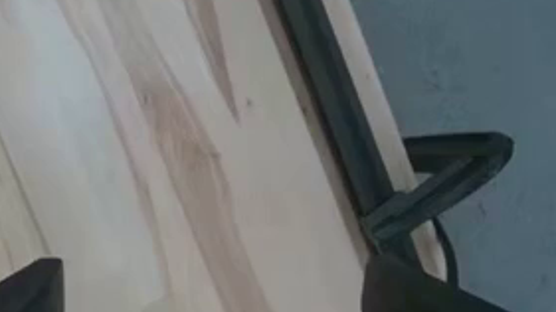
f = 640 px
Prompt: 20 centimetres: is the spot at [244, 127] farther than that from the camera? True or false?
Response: True.

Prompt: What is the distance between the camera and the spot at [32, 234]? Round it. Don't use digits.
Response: Thirty-four centimetres.

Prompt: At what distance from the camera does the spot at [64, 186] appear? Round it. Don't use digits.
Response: Thirty-four centimetres.

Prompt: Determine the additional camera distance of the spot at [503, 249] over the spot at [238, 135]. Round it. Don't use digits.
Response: One hundred two centimetres.

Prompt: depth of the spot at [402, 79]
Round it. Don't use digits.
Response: One hundred thirty-four centimetres.

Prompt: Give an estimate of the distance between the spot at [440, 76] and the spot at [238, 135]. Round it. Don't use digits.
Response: One hundred five centimetres.

